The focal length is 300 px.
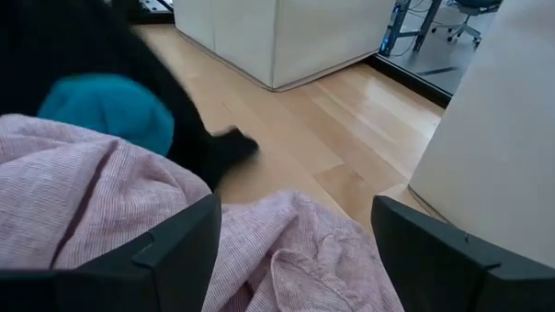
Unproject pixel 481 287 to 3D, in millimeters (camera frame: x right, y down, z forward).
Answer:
(41, 26, 59)

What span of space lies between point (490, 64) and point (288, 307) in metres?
0.210

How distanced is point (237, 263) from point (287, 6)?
1.047 ft

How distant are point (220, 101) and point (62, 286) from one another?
0.384m

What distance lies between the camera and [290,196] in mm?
222

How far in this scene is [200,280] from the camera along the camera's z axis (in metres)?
0.080

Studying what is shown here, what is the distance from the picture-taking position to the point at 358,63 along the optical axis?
57.6 centimetres

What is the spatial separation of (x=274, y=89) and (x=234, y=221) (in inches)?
11.50

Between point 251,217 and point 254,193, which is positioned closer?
point 251,217

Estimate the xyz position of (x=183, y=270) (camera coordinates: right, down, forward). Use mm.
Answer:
(-22, 26, 67)

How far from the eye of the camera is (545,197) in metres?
0.205

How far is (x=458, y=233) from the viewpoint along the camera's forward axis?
0.243ft

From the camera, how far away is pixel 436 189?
11.18 inches

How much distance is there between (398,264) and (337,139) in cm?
28.6

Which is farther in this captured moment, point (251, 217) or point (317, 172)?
point (317, 172)

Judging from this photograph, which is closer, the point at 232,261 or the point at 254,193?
the point at 232,261

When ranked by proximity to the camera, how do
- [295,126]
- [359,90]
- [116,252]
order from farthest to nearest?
[359,90] → [295,126] → [116,252]

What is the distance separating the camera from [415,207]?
0.294m

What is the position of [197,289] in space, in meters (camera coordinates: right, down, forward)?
(-0.021, 0.035, 0.078)

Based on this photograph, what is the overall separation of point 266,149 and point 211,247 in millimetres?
249

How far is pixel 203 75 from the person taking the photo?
0.455 m

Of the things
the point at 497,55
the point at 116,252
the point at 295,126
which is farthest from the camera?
the point at 295,126

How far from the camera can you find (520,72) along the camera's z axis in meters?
0.193
